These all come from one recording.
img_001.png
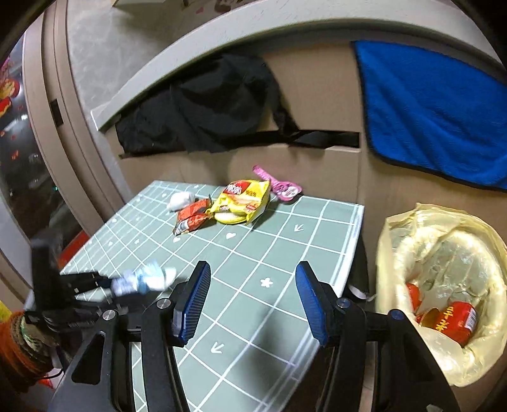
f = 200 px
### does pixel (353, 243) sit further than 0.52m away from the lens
No

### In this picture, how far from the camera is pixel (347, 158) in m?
0.256

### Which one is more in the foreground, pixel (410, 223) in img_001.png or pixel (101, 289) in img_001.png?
pixel (410, 223) in img_001.png

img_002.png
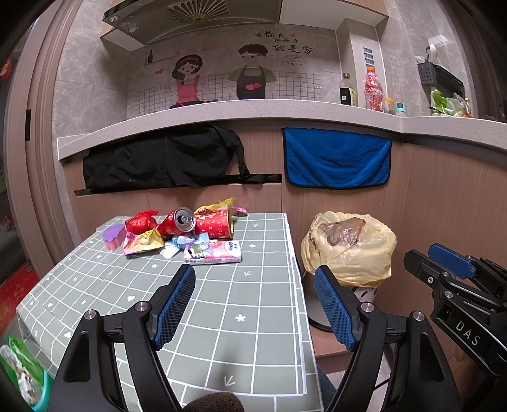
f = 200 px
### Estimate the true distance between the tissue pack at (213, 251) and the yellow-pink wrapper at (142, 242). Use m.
0.176

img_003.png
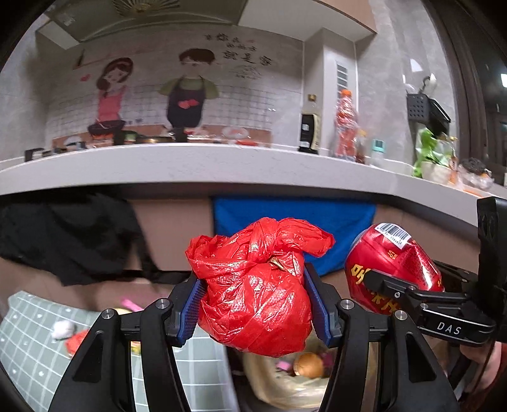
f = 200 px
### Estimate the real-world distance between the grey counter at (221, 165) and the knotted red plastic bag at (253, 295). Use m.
0.209

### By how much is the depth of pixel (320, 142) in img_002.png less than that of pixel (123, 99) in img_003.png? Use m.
0.114

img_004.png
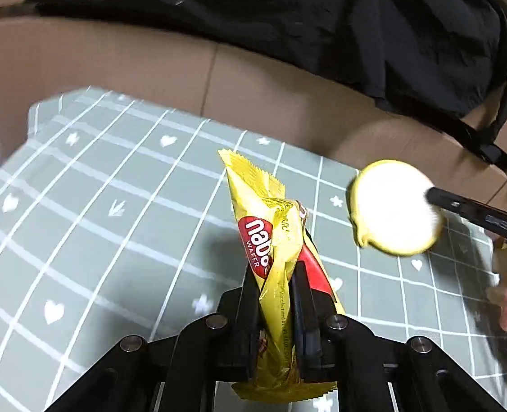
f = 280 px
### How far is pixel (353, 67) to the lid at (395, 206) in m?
0.143

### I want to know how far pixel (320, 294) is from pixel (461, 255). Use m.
0.302

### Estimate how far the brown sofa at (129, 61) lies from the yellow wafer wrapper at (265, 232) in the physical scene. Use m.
0.304

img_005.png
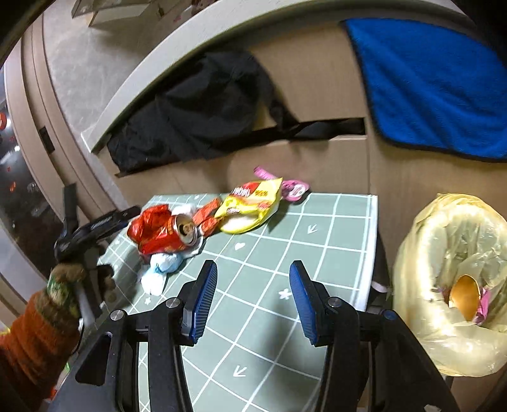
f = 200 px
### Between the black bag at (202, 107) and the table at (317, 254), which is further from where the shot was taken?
black bag

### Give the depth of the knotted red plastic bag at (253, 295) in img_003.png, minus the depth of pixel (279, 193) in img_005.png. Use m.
-0.191

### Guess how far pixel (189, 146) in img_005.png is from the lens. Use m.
0.325

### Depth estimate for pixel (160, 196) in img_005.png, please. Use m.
0.558

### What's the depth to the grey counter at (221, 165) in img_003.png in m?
0.261

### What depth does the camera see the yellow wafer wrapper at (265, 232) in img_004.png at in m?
0.104

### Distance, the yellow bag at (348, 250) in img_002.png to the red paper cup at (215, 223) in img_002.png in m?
0.298

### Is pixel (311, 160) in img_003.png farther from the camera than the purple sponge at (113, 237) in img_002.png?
No

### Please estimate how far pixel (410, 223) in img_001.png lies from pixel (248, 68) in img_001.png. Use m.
0.324

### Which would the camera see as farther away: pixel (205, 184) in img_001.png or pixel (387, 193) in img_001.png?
pixel (205, 184) in img_001.png

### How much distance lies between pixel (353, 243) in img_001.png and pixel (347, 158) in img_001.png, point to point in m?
0.124

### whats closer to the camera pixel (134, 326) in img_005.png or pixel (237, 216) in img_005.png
pixel (134, 326) in img_005.png

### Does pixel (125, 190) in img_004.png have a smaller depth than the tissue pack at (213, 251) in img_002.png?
Yes

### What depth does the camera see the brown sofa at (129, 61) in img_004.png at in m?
0.284

